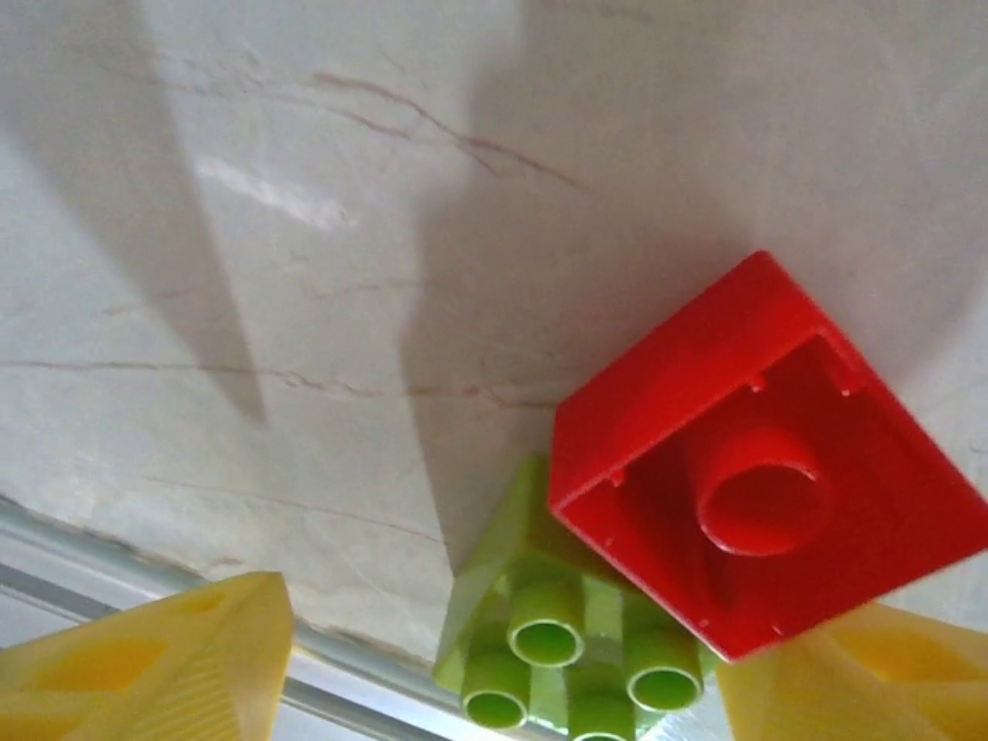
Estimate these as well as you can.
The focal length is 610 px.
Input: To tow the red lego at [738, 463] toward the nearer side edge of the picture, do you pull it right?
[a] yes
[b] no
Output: [a]
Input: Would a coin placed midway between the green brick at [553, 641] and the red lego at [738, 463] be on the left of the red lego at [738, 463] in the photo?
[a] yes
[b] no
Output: [a]
